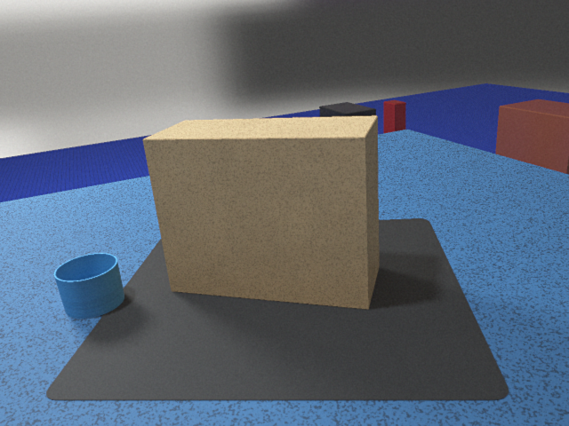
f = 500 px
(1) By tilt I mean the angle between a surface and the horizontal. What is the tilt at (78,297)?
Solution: about 89 deg
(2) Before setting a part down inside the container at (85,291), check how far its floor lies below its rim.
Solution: about 42 millimeters
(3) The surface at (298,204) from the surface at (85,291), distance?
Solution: about 233 millimeters
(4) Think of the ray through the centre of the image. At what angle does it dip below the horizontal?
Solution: about 22 deg
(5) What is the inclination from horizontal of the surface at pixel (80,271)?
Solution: about 89 deg
